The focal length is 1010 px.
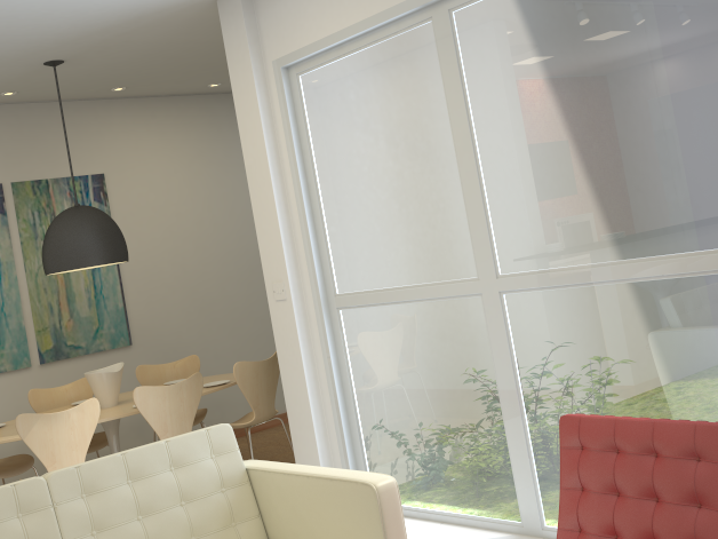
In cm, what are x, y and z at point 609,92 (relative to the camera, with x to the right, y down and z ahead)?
(106, -75, 429)

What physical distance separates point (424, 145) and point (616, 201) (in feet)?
3.91

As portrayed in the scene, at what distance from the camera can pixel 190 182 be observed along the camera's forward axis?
9242mm

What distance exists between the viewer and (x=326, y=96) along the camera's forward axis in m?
5.75

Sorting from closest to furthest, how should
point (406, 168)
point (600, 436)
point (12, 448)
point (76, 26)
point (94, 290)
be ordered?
point (600, 436) → point (406, 168) → point (76, 26) → point (12, 448) → point (94, 290)

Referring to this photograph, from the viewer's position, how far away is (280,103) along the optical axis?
19.6 ft

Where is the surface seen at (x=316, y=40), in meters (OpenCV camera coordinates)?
(-0.24, -1.29, 5.64)

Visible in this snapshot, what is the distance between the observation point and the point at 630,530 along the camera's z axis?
335 cm

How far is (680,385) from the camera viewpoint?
4.26 meters

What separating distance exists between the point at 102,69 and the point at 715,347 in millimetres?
5199

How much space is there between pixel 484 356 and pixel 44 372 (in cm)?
450

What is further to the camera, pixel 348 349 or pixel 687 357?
pixel 348 349

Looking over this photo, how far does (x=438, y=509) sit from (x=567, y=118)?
7.48 ft

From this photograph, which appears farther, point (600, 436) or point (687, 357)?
point (687, 357)

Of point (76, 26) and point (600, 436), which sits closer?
point (600, 436)

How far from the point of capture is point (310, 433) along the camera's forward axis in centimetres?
608

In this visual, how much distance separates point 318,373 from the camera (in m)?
6.09

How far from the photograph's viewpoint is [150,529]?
3746 millimetres

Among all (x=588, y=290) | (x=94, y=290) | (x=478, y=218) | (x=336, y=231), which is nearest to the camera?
(x=588, y=290)

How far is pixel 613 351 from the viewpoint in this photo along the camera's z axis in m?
4.49

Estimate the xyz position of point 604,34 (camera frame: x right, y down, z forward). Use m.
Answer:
(1.04, -0.99, 4.26)

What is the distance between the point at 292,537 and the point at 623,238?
6.08 feet

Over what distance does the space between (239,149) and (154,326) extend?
191 cm
